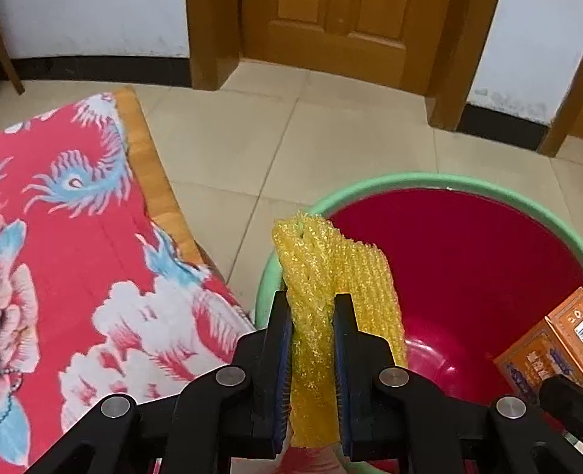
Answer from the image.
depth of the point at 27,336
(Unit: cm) Approximately 16.8 centimetres
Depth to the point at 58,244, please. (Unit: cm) Approximately 20.8 centimetres
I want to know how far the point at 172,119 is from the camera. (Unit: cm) Approximately 119.3 centimetres
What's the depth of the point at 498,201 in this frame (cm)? Approximately 27.4 centimetres
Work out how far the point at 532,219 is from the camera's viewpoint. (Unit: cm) Approximately 25.8 centimetres
